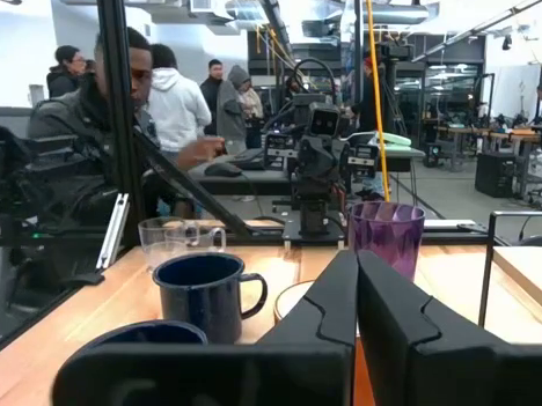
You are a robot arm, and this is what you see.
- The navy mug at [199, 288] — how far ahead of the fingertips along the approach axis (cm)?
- 23.9 cm
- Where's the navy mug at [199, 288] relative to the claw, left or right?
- left
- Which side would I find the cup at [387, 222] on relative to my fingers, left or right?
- right
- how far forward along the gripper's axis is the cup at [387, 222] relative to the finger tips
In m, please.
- 0.256 m
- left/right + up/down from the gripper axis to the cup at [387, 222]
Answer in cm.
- 5.1 cm to the right, then 10.0 cm down
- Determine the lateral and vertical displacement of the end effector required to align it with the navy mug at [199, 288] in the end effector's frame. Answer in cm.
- 14.2 cm to the left, then 16.8 cm down
